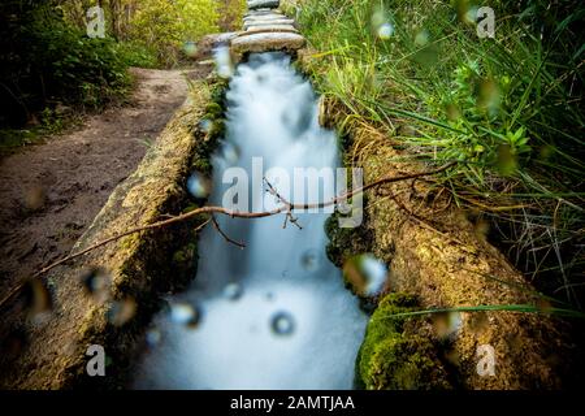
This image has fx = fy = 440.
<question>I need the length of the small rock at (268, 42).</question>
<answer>about 58 cm</answer>
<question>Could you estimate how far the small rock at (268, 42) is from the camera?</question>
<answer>about 349 cm</answer>
